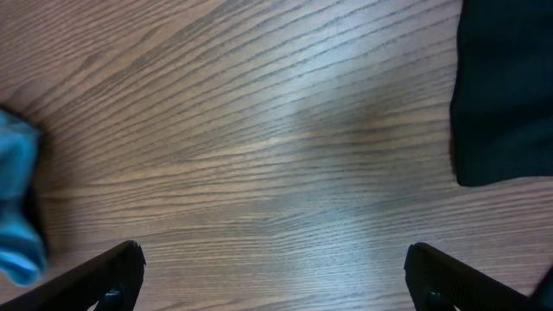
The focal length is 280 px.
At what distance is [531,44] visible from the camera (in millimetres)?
179

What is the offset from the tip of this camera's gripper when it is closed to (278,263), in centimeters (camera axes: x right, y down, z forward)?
(0.5, 7.4, 18.3)

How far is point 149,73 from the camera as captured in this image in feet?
0.84

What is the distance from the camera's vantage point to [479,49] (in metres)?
0.19

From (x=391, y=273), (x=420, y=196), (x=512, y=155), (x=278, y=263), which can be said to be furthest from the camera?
(x=278, y=263)

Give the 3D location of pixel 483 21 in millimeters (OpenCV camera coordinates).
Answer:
(138, -88, 183)

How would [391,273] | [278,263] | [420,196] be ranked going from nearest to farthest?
[420,196], [391,273], [278,263]

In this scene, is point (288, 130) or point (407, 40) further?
point (288, 130)

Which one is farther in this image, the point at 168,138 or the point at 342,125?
the point at 168,138

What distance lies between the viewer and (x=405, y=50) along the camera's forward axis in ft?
0.66

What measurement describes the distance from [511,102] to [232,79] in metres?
0.21

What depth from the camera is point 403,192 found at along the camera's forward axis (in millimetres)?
228

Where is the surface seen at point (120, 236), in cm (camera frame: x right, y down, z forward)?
(-17.8, 9.5, 32.2)

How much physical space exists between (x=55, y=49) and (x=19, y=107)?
0.09m

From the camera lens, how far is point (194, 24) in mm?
233

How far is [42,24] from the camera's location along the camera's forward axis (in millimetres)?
270

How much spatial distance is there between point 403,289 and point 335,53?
21.5 centimetres

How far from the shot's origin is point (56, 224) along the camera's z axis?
344mm

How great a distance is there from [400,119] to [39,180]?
15.70 inches

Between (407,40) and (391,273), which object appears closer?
(407,40)

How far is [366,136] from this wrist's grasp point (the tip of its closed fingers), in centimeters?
15.7

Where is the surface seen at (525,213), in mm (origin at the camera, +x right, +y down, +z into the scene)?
(191, 45, 210)

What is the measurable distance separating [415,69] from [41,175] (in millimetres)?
407

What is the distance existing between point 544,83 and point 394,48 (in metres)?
0.10

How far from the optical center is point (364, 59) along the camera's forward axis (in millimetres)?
209

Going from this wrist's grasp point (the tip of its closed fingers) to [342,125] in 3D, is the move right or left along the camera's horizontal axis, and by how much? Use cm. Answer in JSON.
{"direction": "right", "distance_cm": 5.6}

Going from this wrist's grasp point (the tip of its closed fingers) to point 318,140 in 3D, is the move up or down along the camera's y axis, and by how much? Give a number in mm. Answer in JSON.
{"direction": "up", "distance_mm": 47}
